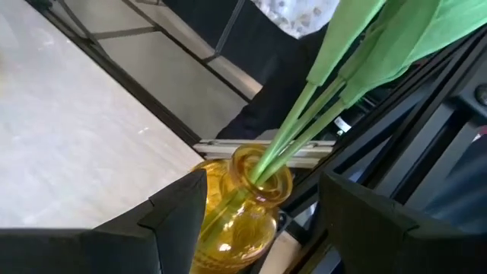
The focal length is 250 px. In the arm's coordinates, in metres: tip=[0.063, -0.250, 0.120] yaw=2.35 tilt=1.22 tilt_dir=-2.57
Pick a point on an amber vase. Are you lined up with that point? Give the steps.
Amber vase: at (243, 202)
Where the gripper would land, going straight down: (256, 193)
Error right in the image ≈ -0.005 m
Error up in the image ≈ -0.004 m
Image right, in the arm's axes = (cos(yaw), sin(yaw)) = (cos(2.35), sin(2.35)) = (-0.703, 0.711)
Image up, in the arm's axes = (-sin(yaw), cos(yaw)) = (-0.711, -0.703)
Move = error right × image right + error up × image up = -0.005 × (-0.703, 0.711) + (-0.004) × (-0.711, -0.703) = (0.006, -0.001) m
Target = tip + move = (0.063, -0.250) + (0.006, -0.001) = (0.069, -0.251) m
Distance to move = √(0.006² + (-0.001)²) = 0.006 m
Lined up (within 0.02 m)? 0.006 < 0.02, so yes
